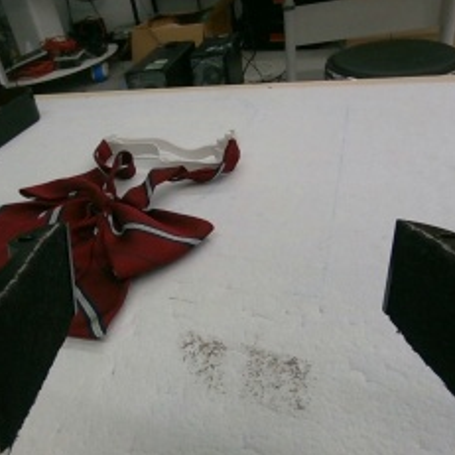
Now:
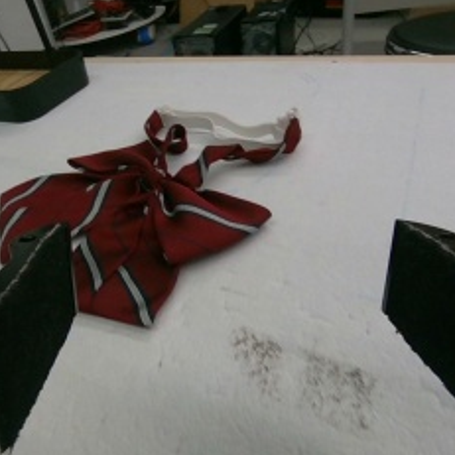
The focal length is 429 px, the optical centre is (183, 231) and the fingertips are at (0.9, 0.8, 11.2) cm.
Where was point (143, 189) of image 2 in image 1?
[93, 212]
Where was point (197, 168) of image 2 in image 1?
[144, 190]
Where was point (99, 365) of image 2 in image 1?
[54, 379]
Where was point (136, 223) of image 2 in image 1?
[87, 244]
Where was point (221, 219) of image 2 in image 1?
[167, 234]
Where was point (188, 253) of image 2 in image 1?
[136, 267]
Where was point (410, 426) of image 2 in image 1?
[341, 402]
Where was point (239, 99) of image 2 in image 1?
[183, 125]
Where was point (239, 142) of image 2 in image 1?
[182, 164]
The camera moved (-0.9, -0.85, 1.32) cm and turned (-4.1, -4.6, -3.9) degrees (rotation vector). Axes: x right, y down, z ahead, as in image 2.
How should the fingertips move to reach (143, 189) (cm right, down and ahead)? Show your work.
In image 1: (93, 212)
Lens distortion: small, but the point shifts too little to triangulate reliably
Depth by eye: about 24.0 cm
Right of the camera = (x - centre x) * depth / focal length = (143 - 183) * 24.0 / 429 = -2.2 cm
Down from the camera = (y - centre y) * depth / focal length = (189 - 231) * 24.0 / 429 = -2.3 cm
Offset = (right, down, depth) - fingertips = (-2.2, -2.3, 24.0) - (0.9, 0.8, 11.2) = (-3.1, -3.1, 12.8) cm
Would closing now pinch that exact spot? no
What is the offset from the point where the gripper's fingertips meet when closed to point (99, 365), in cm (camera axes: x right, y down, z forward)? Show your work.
In image 1: (54, 379)
Lens distortion: small
Without the rotation = (54, 379) rotated by (4.1, 4.6, 3.9) degrees = (85, 335)
Shift in y = 335 - 365 = -30 px
Pixels from centre = 335 - 231 = 104 px
Depth = (focal length * move down - pixels from centre * move ahead) / shift = (429 * (-0.85) - 104 * 1.32) / (-30) = (-364.65 - 137.28) / (-30) = -501.93 / (-30) = 16.7 cm
Right of the camera = (x - centre x) * depth / focal length = (99 - 183) * 16.7 / 429 = -3.3 cm
Down from the camera = (y - centre y) * depth / focal length = (365 - 231) * 16.7 / 429 = 5.2 cm
Offset = (right, down, depth) - fingertips = (-3.3, 5.2, 16.7) - (0.9, 0.8, 11.2) = (-4.2, 4.4, 5.5) cm
Would closing now pinch that exact spot? no
